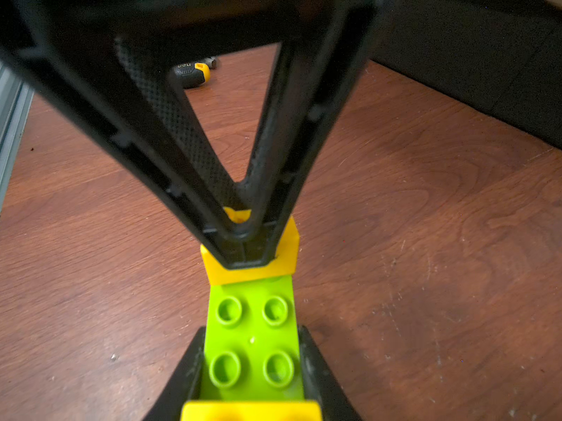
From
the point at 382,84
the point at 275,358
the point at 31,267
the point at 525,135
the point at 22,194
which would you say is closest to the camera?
the point at 275,358

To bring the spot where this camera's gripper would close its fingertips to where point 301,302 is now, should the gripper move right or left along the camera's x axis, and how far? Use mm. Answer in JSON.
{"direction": "right", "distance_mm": 22}

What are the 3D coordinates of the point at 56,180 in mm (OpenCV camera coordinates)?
(-220, -27, 207)

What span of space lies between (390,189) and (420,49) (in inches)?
7.17

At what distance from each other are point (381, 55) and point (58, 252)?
39.9cm

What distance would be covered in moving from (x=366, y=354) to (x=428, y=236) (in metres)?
0.092

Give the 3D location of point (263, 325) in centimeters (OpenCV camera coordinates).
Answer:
(-0.7, 3.7, 8.3)

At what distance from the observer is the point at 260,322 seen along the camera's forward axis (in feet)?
0.273

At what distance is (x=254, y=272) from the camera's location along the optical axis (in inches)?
3.37

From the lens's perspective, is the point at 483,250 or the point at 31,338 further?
the point at 483,250

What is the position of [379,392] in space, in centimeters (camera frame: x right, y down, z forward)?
(4.7, 8.3, 12.4)

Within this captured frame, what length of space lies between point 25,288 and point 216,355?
17.2cm

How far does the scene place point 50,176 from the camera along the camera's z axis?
0.688ft

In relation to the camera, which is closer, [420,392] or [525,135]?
[420,392]

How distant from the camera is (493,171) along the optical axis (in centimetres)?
22.3

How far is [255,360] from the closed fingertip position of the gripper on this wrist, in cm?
1.8

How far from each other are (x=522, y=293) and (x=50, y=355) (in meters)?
0.279

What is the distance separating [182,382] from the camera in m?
0.066

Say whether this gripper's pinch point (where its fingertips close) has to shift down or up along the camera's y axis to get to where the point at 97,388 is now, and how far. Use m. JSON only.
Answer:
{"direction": "down", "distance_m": 0.040}

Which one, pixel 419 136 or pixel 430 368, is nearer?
pixel 430 368

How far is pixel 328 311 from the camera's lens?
145mm

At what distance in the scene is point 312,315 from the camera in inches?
5.65

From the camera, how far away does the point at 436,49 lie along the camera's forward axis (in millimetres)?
270

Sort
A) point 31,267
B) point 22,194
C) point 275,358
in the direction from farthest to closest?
point 22,194 → point 31,267 → point 275,358

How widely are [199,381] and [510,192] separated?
25.3 cm

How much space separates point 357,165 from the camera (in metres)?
0.223

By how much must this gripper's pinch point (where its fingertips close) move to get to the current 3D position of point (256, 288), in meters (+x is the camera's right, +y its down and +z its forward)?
(0.001, -0.022, -0.006)
